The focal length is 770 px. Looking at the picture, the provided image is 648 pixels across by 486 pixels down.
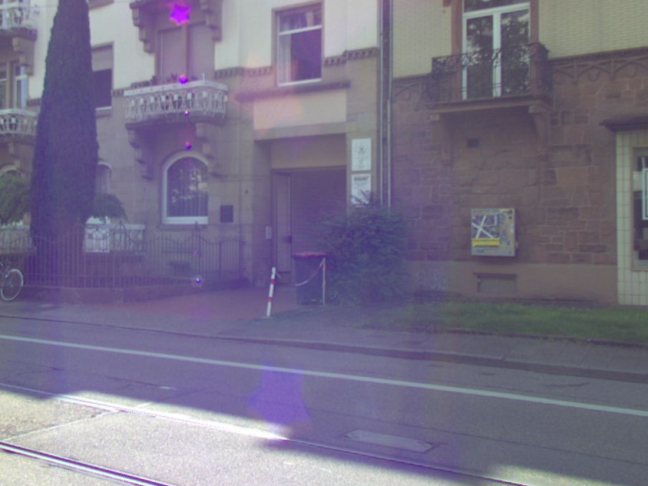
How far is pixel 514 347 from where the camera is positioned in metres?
11.2

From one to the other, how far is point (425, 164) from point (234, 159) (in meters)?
5.15

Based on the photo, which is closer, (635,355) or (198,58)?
(635,355)

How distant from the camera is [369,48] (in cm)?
1889

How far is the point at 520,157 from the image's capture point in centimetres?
1757

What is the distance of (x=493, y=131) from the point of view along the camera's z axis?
17835 millimetres

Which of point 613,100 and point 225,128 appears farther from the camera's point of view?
point 225,128

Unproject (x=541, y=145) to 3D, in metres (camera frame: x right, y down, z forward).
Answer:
(4.50, -2.03, 17.28)

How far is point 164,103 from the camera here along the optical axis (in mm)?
20278

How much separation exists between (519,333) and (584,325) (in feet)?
3.38

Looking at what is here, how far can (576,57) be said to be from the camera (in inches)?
669

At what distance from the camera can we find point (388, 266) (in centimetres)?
1759

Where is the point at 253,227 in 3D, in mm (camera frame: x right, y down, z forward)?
(-1913, -390, 20432)

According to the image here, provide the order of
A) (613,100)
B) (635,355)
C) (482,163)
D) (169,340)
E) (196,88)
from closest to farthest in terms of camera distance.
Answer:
(635,355), (169,340), (613,100), (482,163), (196,88)

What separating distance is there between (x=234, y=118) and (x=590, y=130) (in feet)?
28.4

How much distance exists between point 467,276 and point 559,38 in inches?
209

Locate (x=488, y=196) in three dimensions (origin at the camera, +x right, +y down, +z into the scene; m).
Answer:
(3.54, -1.02, 17.90)

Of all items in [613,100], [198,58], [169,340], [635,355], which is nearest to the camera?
[635,355]

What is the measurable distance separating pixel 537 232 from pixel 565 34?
4085 millimetres

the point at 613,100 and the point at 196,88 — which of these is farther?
the point at 196,88

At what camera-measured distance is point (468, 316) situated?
13.2m

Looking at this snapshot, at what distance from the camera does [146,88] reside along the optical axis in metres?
20.6

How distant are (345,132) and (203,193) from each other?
195 inches
